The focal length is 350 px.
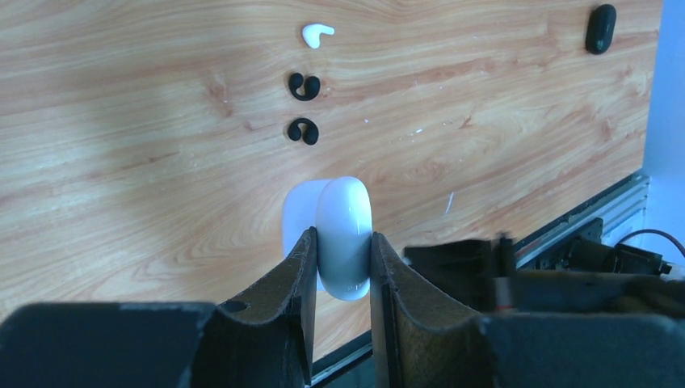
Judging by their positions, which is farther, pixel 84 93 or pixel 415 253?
pixel 415 253

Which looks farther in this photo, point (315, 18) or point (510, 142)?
point (510, 142)

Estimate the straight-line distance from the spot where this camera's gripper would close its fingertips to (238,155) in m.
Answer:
0.17

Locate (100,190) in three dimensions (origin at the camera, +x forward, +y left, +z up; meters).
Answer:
(0.245, 0.176, 0.005)

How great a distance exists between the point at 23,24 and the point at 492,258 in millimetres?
369

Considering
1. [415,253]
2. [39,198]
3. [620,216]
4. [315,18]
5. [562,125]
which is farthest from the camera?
[620,216]

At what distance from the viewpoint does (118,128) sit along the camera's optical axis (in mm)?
242

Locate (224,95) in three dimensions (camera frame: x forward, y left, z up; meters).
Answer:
(0.274, 0.097, 0.080)

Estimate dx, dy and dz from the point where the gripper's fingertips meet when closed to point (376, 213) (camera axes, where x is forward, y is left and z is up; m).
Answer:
(0.228, -0.031, 0.000)

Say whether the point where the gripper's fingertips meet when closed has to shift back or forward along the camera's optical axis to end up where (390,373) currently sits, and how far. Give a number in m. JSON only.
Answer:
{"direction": "back", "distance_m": 0.064}

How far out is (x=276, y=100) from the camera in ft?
0.97

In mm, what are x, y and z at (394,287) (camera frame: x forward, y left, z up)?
(89, -12, -23)

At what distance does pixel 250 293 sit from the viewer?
0.08 meters

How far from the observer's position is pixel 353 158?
1.140ft

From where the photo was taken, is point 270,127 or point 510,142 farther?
point 510,142

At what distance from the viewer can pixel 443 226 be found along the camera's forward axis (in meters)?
0.44

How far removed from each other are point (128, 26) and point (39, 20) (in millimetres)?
46

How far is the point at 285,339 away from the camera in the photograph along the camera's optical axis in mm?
61

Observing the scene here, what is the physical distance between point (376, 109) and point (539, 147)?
0.30m

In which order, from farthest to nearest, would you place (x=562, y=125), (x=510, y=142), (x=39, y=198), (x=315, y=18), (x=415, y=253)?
1. (x=562, y=125)
2. (x=510, y=142)
3. (x=415, y=253)
4. (x=315, y=18)
5. (x=39, y=198)

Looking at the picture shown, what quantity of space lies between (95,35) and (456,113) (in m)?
0.34

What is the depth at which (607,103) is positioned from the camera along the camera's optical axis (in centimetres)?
58.3

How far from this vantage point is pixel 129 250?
10.33 inches

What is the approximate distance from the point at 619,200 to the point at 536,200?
0.30 meters

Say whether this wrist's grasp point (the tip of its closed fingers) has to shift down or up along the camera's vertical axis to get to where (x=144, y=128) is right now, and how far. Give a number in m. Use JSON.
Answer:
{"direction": "up", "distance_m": 0.067}

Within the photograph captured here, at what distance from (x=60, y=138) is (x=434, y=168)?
343 millimetres

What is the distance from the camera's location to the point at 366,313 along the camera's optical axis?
1.317ft
